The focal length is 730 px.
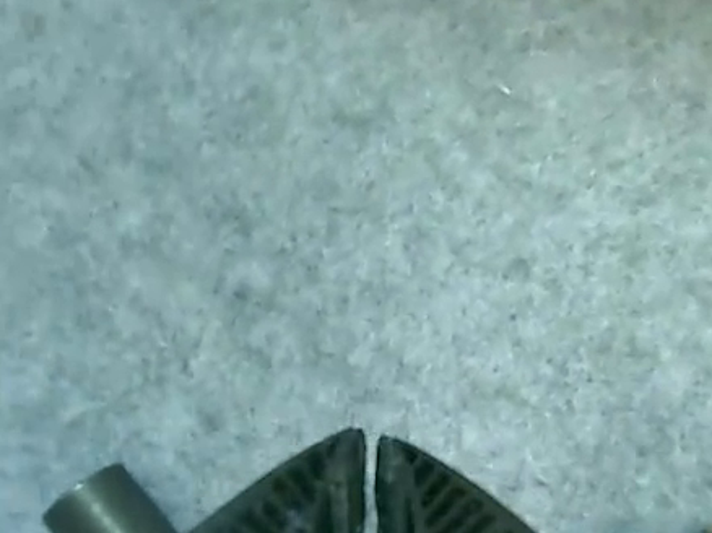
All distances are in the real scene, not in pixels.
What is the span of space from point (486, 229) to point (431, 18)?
5.2 cm

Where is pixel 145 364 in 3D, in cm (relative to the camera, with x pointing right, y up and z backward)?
(-4.6, -2.2, -16.4)

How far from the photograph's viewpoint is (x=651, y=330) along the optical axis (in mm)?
157

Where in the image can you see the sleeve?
(111, 525)

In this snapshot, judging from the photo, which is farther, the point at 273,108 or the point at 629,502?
the point at 273,108

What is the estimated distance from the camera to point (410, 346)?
160 mm

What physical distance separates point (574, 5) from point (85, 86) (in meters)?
0.114

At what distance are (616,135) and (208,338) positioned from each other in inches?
4.05

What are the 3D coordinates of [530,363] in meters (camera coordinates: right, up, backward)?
(0.038, -0.021, -0.158)

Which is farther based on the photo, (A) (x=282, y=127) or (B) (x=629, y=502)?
(A) (x=282, y=127)

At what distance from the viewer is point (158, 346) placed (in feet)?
0.539

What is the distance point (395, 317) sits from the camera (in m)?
0.162

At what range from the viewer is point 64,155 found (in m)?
0.174

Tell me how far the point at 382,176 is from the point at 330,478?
8.0cm

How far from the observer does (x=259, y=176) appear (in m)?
0.170

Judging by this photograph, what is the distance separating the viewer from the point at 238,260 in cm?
16.7

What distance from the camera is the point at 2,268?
0.170 meters
